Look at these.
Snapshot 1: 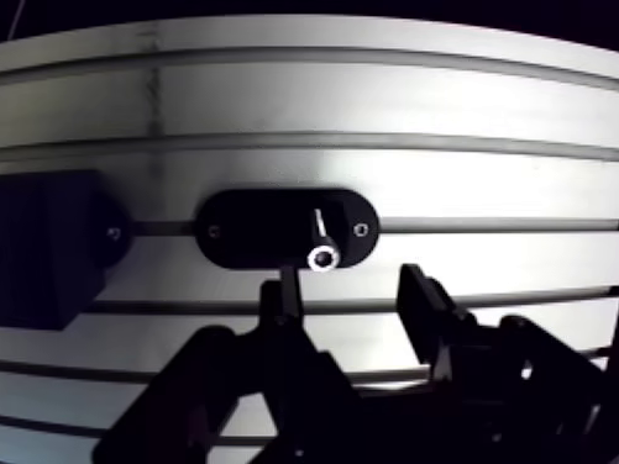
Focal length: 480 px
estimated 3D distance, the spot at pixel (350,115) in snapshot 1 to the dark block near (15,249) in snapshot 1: 7.6 in
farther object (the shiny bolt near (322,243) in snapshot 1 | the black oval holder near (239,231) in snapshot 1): the black oval holder
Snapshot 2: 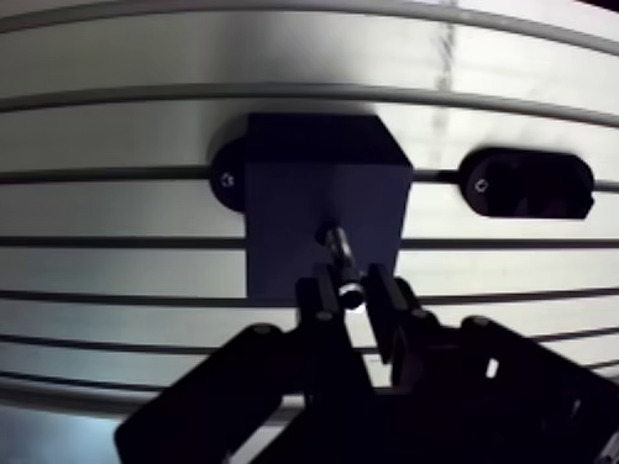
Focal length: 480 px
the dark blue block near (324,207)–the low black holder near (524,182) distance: 5.4 in
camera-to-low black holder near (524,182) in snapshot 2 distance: 10.5 in
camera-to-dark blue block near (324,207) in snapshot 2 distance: 8.4 in
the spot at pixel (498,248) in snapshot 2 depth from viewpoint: 12.7 in
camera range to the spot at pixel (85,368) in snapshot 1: 11.2 in
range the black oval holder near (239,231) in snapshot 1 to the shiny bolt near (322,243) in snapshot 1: 2.3 in
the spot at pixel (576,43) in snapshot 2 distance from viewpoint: 9.8 in
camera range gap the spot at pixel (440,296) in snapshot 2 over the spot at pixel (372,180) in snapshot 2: 5.4 in
